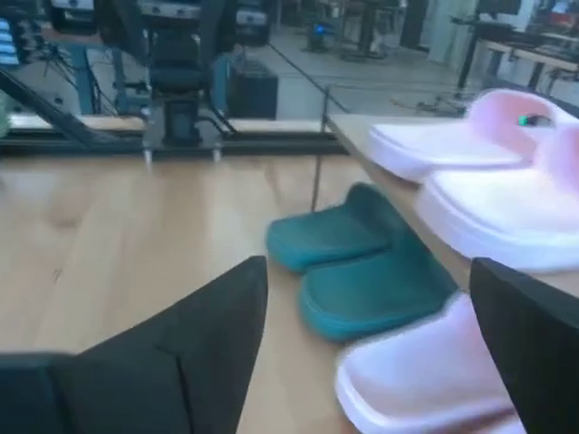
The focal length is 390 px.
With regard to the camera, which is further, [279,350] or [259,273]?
[279,350]

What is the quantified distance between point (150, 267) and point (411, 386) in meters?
0.279

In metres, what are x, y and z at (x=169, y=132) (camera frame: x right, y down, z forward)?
(-0.191, -0.137, 0.647)

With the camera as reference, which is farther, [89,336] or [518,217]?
[89,336]

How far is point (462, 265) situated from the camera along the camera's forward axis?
211 millimetres

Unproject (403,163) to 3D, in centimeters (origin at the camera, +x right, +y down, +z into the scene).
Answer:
(8.6, -4.0, 28.7)

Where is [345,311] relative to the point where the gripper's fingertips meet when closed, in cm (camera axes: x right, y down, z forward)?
(2.9, 6.5, 23.5)

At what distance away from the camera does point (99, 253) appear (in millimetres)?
429

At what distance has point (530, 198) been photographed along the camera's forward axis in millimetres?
238

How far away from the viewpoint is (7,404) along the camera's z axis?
3.7 centimetres

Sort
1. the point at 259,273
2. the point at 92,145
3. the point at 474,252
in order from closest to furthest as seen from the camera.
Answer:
1. the point at 259,273
2. the point at 474,252
3. the point at 92,145

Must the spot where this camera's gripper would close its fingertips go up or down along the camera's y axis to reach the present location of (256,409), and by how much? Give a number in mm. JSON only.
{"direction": "down", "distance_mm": 123}

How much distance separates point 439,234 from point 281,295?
8.16 inches

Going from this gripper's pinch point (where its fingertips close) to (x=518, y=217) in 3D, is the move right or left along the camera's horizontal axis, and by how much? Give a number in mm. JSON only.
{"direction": "right", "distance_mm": 111}

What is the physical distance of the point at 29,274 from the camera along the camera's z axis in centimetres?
39.5

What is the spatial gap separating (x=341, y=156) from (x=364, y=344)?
0.460 m

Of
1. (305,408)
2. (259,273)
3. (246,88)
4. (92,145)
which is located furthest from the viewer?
(246,88)

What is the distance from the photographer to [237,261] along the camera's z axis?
0.437 m

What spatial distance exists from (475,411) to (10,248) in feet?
1.506

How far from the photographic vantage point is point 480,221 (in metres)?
0.207

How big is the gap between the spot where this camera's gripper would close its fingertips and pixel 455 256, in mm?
132

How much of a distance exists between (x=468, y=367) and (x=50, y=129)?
2.122 feet

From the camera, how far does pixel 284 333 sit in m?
0.353

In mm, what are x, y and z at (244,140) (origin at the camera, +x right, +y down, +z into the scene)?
(-75, -131, 677)

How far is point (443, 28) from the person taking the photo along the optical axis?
11.758 feet

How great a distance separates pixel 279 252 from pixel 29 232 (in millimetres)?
276

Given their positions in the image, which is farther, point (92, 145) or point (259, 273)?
point (92, 145)
